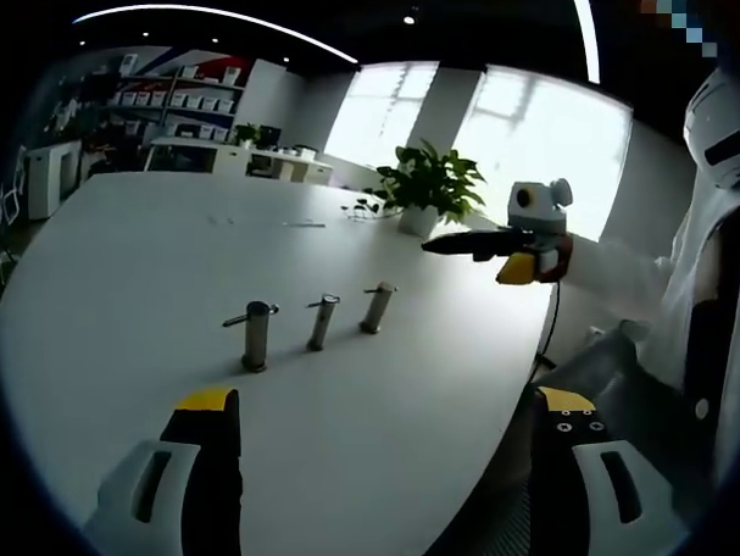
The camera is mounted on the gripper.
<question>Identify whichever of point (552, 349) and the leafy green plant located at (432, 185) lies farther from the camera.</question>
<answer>point (552, 349)</answer>
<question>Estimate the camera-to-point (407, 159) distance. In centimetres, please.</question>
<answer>86.9</answer>
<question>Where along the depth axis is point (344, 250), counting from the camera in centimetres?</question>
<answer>54.6</answer>
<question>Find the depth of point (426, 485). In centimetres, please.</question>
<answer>15.4</answer>
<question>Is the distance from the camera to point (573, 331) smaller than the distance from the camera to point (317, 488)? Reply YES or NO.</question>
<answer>NO</answer>
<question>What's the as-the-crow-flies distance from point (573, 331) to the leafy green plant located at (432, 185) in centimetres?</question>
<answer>207.6</answer>
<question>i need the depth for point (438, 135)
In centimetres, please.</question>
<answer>255.6</answer>
